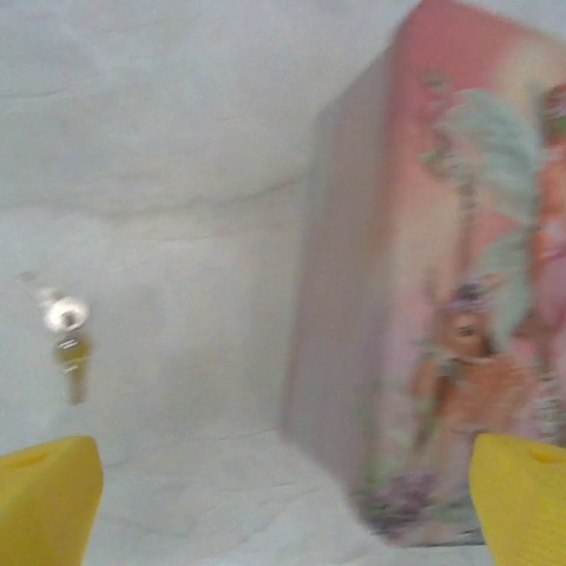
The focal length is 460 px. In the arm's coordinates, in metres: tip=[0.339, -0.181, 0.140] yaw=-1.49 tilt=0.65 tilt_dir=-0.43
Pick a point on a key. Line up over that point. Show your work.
Key: at (70, 342)
Going straight down, the gripper lands at: (188, 392)
Gap right in the image ≈ -0.048 m
Gap up in the image ≈ 0.022 m
Image right, in the arm's axes = (cos(yaw), sin(yaw)) = (cos(-1.49), sin(-1.49)) = (0.081, -0.997)
Image up, in the arm's axes = (-sin(yaw), cos(yaw)) = (0.997, 0.081)
Move = gap right × image right + gap up × image up = -0.048 × (0.081, -0.997) + 0.022 × (0.997, 0.081) = (0.018, 0.050) m
New position = tip + move = (0.339, -0.181) + (0.018, 0.050) = (0.357, -0.131) m
Distance to move = √(0.018² + 0.050²) = 0.053 m
Lined up to begin with (within 0.02 m)? 0.053 ≥ 0.02, so no
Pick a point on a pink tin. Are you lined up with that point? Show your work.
Pink tin: at (476, 307)
Going straight down, the gripper lands at: (188, 392)
Gap right in the image ≈ 0.078 m
Gap up in the image ≈ 0.033 m
Image right, in the arm's axes = (cos(yaw), sin(yaw)) = (cos(-1.49), sin(-1.49)) = (0.081, -0.997)
Image up, in the arm's axes = (-sin(yaw), cos(yaw)) = (0.997, 0.081)
Move = gap right × image right + gap up × image up = 0.078 × (0.081, -0.997) + 0.033 × (0.997, 0.081) = (0.039, -0.075) m
New position = tip + move = (0.339, -0.181) + (0.039, -0.075) = (0.378, -0.256) m
Distance to move = √(0.039² + (-0.075)²) = 0.085 m
Lined up (within 0.02 m)? 0.085 ≥ 0.02, so no
